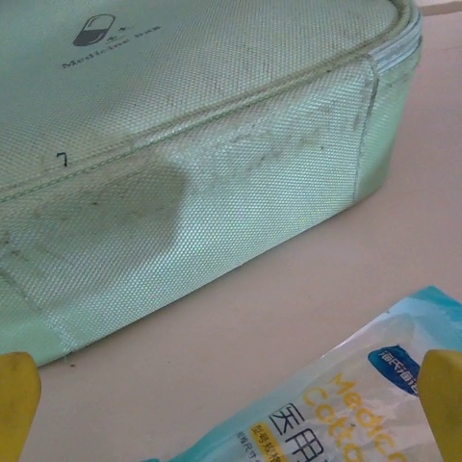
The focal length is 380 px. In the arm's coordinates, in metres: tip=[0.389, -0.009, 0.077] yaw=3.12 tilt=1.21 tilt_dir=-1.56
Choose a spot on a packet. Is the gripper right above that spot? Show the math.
Packet: pixel (346, 386)
Going straight down, the gripper lands at: (241, 431)
Gap right in the image ≈ 0.039 m
Gap up in the image ≈ 0.014 m
Image right, in the arm's axes = (cos(yaw), sin(yaw)) = (cos(3.12), sin(3.12)) = (-1.000, 0.022)
Image up, in the arm's axes = (-sin(yaw), cos(yaw)) = (-0.022, -1.000)
Move = gap right × image right + gap up × image up = 0.039 × (-1.000, 0.022) + 0.014 × (-0.022, -1.000) = (-0.039, -0.013) m
Goal = tip + move = (0.389, -0.009) + (-0.039, -0.013) = (0.350, -0.022) m
Length of the move = √((-0.039)² + (-0.013)²) = 0.041 m
Lined up (within 0.02 m)? 0.041 ≥ 0.02, so no
